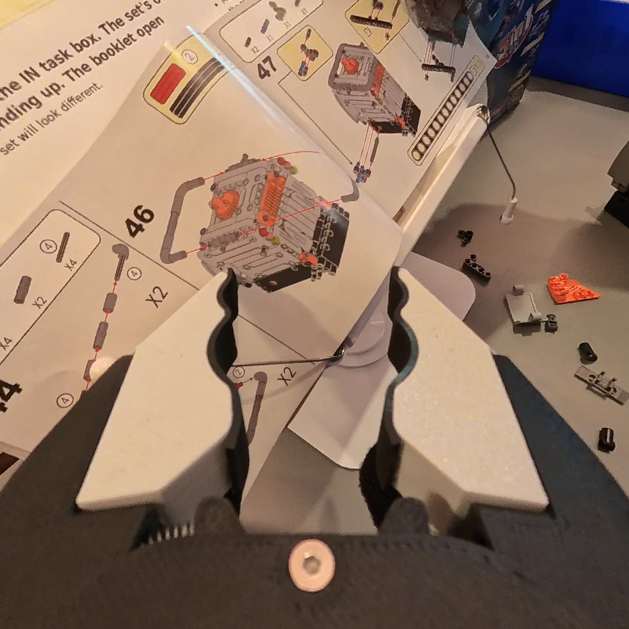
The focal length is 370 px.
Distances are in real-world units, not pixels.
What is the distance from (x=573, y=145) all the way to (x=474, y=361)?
0.515 metres

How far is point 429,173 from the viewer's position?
0.216m

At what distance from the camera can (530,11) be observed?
384mm

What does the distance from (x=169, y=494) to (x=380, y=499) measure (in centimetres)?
26.4

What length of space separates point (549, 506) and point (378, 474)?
0.832 feet

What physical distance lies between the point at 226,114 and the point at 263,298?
0.242 ft

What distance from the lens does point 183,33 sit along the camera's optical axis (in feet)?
0.466

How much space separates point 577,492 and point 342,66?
214mm

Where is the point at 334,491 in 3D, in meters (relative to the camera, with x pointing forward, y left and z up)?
(0.298, -0.016, -0.142)

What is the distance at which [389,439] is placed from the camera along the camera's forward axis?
0.236 feet

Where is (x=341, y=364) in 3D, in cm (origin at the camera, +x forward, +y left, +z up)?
(34.5, -2.5, -4.6)

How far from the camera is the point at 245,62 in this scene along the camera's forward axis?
6.66 inches

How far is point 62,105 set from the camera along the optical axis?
0.135 meters

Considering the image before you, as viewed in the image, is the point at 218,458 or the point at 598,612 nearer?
the point at 598,612

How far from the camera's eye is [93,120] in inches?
5.50

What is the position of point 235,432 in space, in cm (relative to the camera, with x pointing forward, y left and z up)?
(7.2, 1.5, -2.3)

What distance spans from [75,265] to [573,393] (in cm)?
35.9

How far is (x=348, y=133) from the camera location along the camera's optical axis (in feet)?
0.630

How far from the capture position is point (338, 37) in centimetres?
19.9
